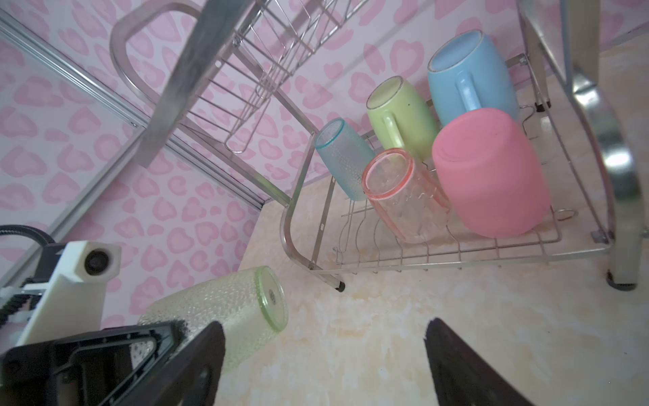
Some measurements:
Toward the pale blue tumbler seen at 345,153: does the pink tumbler seen at 487,166 go closer to the camera or farther from the camera?
farther

Does the pink tumbler seen at 487,166 have to move left or right to be centred horizontally in the picture?
left

Someone wants to drag the pale blue tumbler seen at 345,153 to the pink tumbler seen at 487,166. Do they drag it right or left in the picture?
right

camera-relative depth of the pink tumbler seen at 487,166 versus the green mug seen at 402,120: closer or farther?
closer

